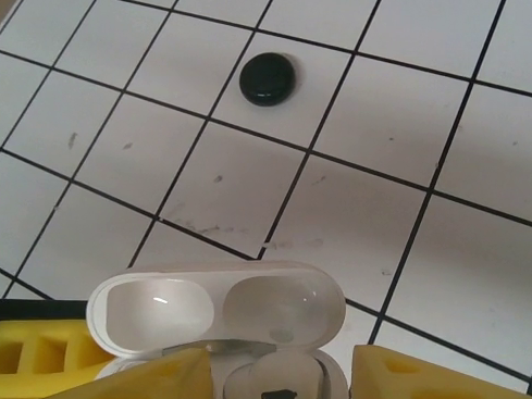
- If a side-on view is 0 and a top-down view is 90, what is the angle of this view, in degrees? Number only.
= 66
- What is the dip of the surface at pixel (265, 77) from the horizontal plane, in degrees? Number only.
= 2
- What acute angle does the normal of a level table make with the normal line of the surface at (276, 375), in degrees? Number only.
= 21
